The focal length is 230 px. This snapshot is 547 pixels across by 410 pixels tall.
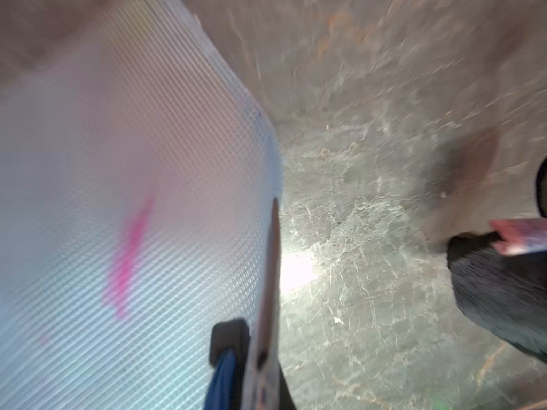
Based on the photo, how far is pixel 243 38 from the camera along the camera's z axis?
0.511ft

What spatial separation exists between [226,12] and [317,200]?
13.9 cm

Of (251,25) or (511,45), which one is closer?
(251,25)

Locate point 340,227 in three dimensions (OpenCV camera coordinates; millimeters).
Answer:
(55, 18, 202)

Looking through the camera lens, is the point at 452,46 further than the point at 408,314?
No

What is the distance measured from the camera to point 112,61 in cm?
14.1

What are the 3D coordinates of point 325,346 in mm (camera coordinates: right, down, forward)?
(47, 124, 224)

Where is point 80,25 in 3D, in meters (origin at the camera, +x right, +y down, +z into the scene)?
(-0.119, -0.104, 0.134)

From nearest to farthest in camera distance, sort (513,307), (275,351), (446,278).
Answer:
(275,351) → (513,307) → (446,278)

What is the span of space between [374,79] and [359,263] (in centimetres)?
14.0

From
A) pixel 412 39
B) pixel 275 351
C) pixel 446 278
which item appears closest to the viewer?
pixel 275 351

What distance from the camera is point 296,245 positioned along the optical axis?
0.644ft

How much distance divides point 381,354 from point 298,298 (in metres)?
0.11

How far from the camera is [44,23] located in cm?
12.9

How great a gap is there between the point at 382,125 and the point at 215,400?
196 millimetres

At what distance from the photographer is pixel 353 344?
0.23 m

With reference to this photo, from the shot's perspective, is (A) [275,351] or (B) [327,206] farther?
(B) [327,206]

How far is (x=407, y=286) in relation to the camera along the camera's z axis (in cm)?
23.0

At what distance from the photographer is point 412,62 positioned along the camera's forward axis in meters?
0.18

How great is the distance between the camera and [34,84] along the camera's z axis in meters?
0.13

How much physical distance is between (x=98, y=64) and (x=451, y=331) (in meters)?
0.38

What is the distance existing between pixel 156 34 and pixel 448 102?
0.731 ft

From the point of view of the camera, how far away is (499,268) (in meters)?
0.15
